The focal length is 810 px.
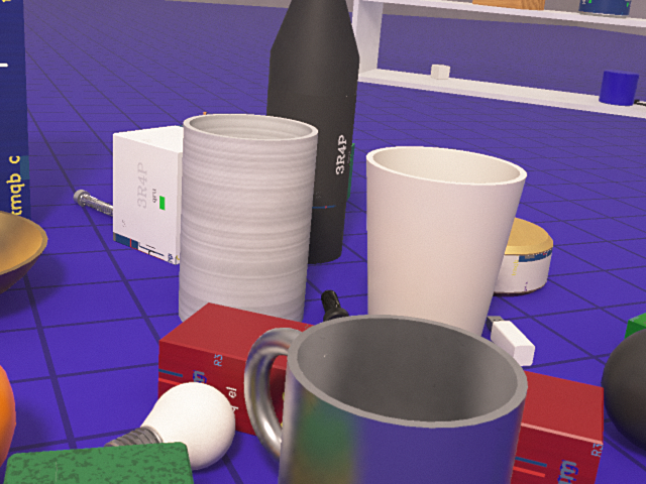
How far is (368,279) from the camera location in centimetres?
40.5

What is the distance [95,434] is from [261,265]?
0.411 ft

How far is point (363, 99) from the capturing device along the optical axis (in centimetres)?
130.5

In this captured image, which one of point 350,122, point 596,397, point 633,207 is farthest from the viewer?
point 633,207

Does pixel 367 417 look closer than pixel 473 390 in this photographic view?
Yes

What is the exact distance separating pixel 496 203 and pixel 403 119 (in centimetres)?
80.3

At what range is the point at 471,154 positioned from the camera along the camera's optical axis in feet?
1.378

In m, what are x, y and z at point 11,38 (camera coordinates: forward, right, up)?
(0.520, -0.201, 0.131)

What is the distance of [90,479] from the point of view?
247mm

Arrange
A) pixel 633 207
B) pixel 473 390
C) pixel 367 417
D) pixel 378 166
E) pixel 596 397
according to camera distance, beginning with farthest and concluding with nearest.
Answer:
pixel 633 207 > pixel 378 166 > pixel 596 397 > pixel 473 390 > pixel 367 417

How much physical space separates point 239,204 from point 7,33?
225 millimetres

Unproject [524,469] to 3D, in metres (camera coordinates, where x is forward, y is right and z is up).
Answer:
(0.309, 0.077, -0.087)

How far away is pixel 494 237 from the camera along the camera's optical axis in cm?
37.3

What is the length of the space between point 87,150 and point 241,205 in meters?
0.457

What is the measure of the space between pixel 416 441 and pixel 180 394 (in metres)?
0.123

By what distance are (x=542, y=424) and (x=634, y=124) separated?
3.589 feet

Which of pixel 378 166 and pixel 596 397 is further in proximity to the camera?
pixel 378 166

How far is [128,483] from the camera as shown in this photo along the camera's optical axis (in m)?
0.247

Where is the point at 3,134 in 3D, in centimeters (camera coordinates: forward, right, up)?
(53.5, -21.2, 7.1)

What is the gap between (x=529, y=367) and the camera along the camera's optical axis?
42.9cm

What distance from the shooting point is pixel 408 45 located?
241.6 cm

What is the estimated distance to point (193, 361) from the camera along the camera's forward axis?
34.4 cm

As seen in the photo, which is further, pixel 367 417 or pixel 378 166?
pixel 378 166
